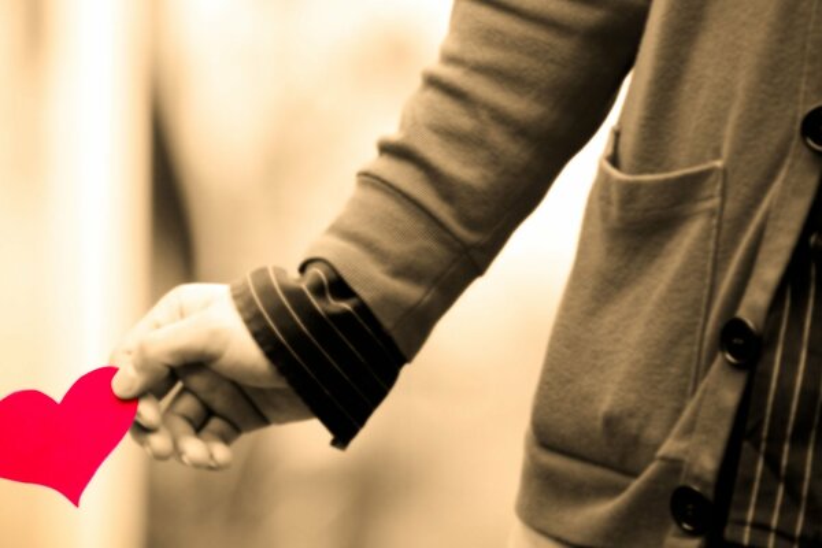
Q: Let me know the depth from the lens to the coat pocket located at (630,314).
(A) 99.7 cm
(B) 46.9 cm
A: (A)
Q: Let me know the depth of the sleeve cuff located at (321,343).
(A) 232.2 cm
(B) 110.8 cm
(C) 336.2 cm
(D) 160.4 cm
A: (B)
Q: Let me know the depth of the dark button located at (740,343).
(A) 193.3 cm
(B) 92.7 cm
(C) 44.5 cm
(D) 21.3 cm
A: (B)
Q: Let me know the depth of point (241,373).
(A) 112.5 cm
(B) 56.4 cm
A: (A)
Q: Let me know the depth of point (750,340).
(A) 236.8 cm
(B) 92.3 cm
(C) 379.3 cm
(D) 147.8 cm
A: (B)
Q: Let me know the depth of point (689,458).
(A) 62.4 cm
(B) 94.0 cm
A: (B)
